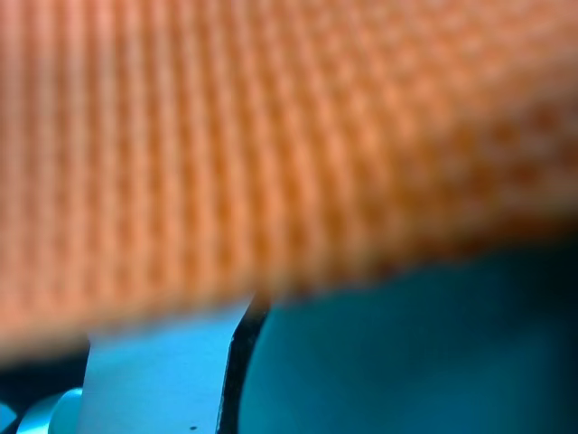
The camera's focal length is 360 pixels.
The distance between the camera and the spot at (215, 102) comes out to 10.3 centimeters.
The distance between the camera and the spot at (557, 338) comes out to 6.4 centimeters.
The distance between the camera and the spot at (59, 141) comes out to 10.0 centimeters.
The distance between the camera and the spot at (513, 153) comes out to 9.1 centimeters.
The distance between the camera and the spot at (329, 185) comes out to 9.3 centimeters.
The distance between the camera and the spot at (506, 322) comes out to 6.6 centimeters.
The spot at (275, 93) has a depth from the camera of 10.6 centimeters.
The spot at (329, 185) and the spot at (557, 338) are 5.6 centimeters apart.
